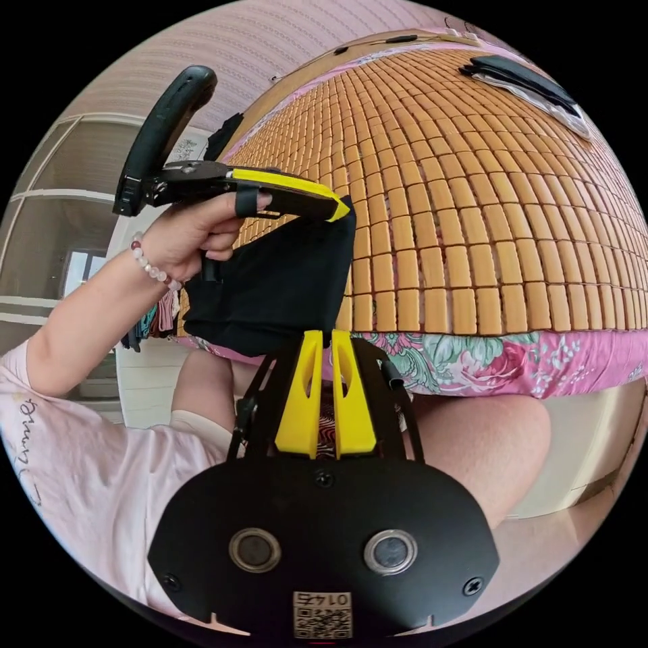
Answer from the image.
Prompt: Quick sanity check: point 351,258 more than 50 centimetres out from the camera?
Response: no

Prompt: Determine the distance from point 295,266 to point 444,182. A rough figure will do.
Response: ~19 centimetres

Prompt: Say the depth of point 464,271. A rough figure will do.
Response: ~13 centimetres

